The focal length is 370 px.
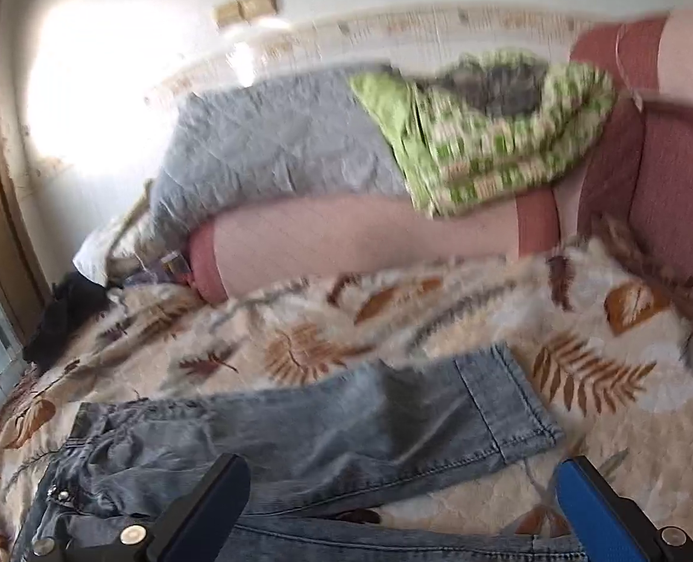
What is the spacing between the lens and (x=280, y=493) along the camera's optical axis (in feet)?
0.94

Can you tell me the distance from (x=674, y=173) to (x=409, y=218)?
530 mm

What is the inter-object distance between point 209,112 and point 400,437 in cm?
84.8

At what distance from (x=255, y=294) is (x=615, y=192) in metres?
0.78

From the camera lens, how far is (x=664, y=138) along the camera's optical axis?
1.557 ft

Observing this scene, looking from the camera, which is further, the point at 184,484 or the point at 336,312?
the point at 336,312

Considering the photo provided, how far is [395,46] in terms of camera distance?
0.81m

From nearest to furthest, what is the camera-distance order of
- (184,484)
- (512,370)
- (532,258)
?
(184,484) → (512,370) → (532,258)

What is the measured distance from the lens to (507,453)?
0.28m

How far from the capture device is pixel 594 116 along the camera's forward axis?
548 mm

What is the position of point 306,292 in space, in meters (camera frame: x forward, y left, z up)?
(0.714, 0.078, -0.021)

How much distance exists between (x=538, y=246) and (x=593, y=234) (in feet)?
0.39

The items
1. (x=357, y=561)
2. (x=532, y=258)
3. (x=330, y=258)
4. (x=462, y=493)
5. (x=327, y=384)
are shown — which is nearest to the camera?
(x=357, y=561)

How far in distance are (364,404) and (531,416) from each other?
0.564 feet

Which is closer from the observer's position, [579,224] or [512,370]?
[512,370]

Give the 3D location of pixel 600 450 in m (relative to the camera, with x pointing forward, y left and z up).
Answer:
(0.258, -0.234, -0.151)

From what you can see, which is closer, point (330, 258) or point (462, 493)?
point (462, 493)

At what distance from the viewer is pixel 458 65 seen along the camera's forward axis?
2.309 ft

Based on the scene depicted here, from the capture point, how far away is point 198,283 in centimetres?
82.2

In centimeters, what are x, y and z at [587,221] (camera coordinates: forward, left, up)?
(64.1, -48.2, 14.4)

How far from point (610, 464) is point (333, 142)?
0.67 metres

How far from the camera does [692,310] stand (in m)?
0.38

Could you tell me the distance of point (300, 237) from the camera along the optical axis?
29.48 inches
